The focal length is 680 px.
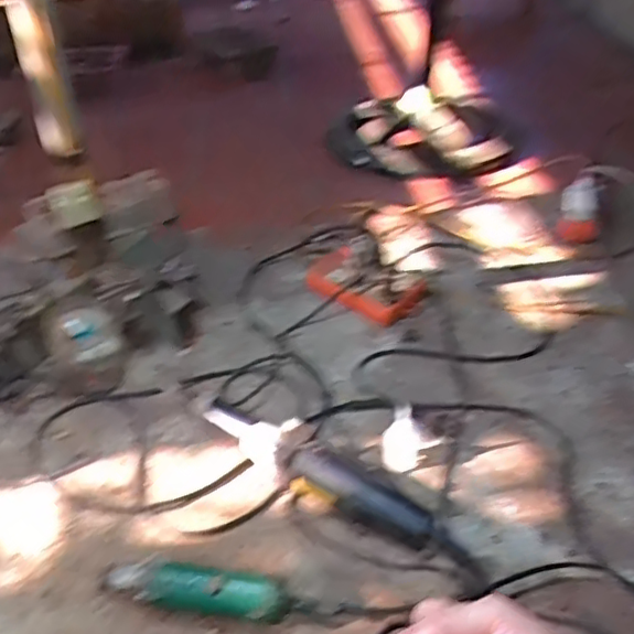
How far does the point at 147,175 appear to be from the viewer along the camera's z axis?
106.8 cm

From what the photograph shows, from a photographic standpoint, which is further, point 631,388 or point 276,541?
point 631,388

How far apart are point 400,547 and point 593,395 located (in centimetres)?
38.5

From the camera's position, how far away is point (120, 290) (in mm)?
958

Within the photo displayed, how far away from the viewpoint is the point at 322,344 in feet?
3.349

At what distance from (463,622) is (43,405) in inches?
28.83

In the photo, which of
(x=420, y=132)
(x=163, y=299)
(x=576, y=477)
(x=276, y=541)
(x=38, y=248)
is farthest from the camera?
(x=420, y=132)

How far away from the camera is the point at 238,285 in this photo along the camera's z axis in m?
1.094

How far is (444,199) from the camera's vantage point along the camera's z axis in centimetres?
146.9

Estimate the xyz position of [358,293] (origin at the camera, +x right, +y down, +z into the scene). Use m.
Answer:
(0.063, -0.034, 1.056)

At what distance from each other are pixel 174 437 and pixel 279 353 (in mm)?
200

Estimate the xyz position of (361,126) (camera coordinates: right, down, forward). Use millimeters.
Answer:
(95, -424, 1586)

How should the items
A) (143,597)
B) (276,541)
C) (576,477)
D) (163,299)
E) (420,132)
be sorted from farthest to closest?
(420,132), (163,299), (576,477), (276,541), (143,597)

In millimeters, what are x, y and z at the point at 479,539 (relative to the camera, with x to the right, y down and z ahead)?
(186, 257, 779)

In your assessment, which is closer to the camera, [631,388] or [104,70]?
[631,388]

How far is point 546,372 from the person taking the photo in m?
0.987

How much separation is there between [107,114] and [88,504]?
146.5 cm

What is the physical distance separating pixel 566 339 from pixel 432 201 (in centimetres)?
54.4

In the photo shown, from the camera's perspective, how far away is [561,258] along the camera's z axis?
123.5 centimetres

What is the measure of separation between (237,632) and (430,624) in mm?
365

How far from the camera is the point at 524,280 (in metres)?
1.143

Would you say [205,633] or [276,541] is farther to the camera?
[276,541]

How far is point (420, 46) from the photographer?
155.3 cm
